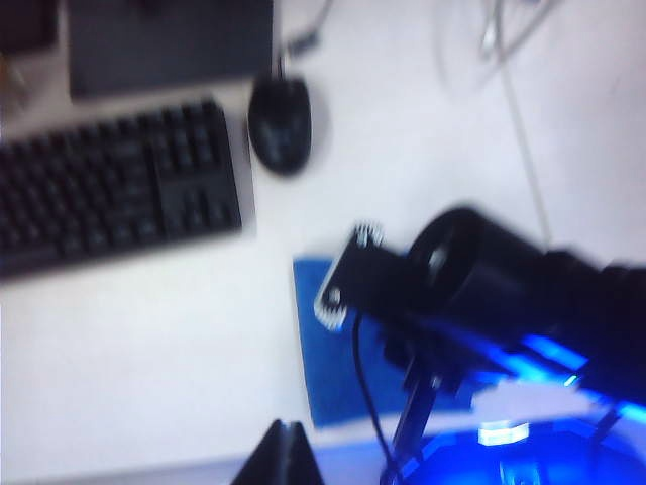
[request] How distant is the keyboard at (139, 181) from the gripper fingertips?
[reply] 15.6 inches
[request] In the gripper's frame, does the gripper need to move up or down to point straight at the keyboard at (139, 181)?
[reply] down
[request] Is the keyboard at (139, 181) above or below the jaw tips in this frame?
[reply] above
